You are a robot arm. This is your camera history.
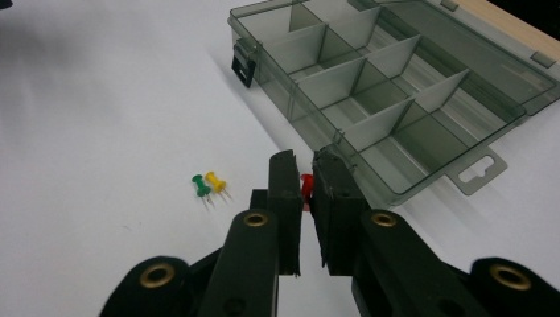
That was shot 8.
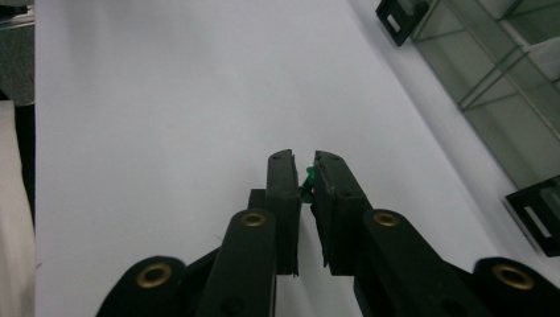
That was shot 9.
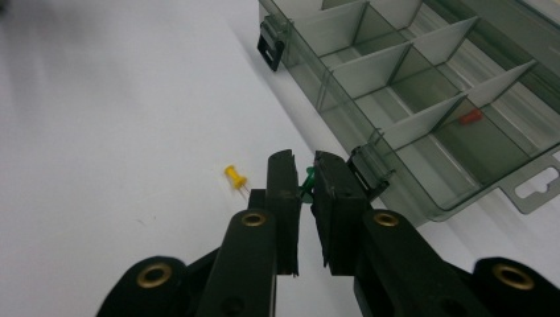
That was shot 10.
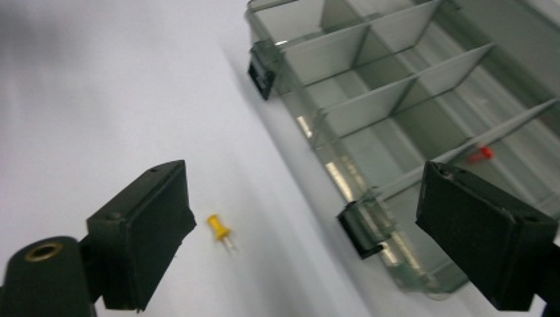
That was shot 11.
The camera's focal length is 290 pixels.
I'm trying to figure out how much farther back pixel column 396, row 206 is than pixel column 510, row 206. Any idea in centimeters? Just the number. 10.5
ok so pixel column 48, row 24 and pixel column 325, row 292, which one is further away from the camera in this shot pixel column 48, row 24
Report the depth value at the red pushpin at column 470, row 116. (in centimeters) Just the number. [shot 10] 16.7
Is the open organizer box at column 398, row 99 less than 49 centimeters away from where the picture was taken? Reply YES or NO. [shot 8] YES
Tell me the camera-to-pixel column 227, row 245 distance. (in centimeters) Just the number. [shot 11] 15.8
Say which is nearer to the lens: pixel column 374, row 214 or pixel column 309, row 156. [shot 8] pixel column 374, row 214
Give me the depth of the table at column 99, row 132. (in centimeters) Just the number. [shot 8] 20.6
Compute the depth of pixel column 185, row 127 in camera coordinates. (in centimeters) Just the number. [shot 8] 21.5
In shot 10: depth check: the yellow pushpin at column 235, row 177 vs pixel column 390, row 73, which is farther pixel column 390, row 73
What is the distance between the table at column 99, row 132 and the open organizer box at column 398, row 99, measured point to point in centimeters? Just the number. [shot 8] 21.5
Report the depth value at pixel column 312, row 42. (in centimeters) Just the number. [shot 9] 16.2
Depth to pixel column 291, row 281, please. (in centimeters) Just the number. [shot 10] 15.0
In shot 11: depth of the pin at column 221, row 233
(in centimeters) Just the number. 15.6
